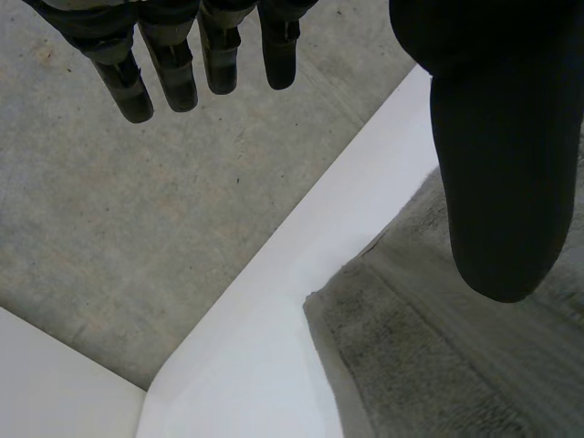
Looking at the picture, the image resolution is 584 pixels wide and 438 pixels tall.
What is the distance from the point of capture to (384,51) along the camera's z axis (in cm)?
59.6

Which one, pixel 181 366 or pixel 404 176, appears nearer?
pixel 404 176

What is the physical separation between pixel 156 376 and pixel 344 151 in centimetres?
48.0

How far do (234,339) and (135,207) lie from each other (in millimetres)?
256

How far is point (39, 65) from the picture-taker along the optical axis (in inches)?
18.94

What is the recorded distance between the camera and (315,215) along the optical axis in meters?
0.493

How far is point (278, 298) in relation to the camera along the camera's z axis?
1.364 feet

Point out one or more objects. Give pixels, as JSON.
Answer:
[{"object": "towel", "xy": [438, 356]}]

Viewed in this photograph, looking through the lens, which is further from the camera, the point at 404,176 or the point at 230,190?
the point at 230,190

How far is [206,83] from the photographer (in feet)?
1.755

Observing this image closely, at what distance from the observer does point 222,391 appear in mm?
385

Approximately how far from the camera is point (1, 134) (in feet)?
1.586

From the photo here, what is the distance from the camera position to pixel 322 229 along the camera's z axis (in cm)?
44.5

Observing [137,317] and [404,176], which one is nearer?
[404,176]

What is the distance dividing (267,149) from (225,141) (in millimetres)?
67

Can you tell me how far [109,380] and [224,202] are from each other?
32.1cm

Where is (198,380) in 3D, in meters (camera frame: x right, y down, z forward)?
(-0.119, 0.201, 0.450)

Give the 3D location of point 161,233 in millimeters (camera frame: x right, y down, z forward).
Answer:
(-205, 17, 555)
